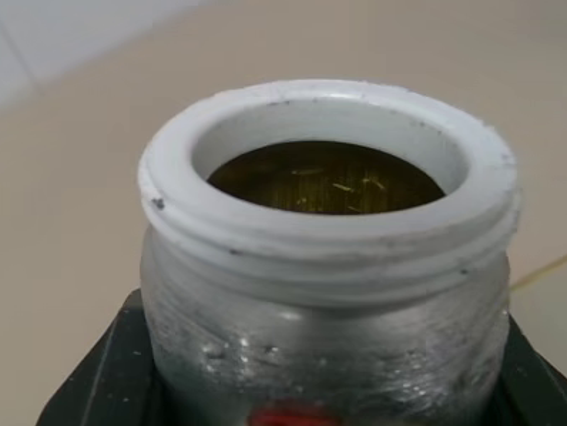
Distance of point [151, 371] relative to point [355, 114] (cm)? Leave out the unit.
Answer:
4.0
Would point [147, 2] be more than 30 centimetres from the camera in this shot?
Answer:
yes
I want to know how far point [183, 161] is from the camera. In cm, please. Leave out the unit.
Answer:
6.1
From where this photo was taken, how far away is point [355, 114] (cm)? Leave out the unit.
Answer:
7.2
Work out how far point [177, 375] is from the camera's viewpoint. In cm, please. Leave out the unit.
Answer:
6.2
Estimate the distance from the camera to point [151, 371]. In cm, please. Leave out the unit.
Answer:
6.5
what's the real distance point [183, 161] to point [147, 2]
In cm, please. Leave out the unit.
Answer:
44.3
